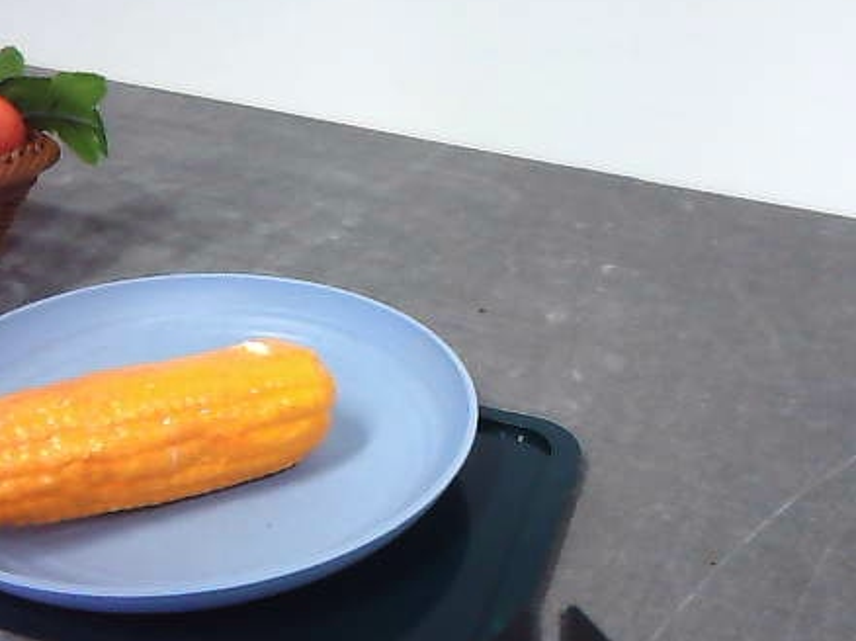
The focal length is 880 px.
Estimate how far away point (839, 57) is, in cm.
63.3
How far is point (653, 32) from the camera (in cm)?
64.9
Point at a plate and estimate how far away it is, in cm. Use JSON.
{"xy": [266, 536], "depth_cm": 29.9}
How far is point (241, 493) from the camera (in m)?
0.315
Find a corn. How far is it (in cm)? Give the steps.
Location: (174, 428)
Opposite edges: (104, 372), (132, 506)
Span in pixels = √((132 − 104)² + (506 − 372)²) = 137 px
True span ≈ 4.4 cm
Depth = focal length × true span ÷ span in pixels = 880 × 4.4 ÷ 137 = 28.3 cm
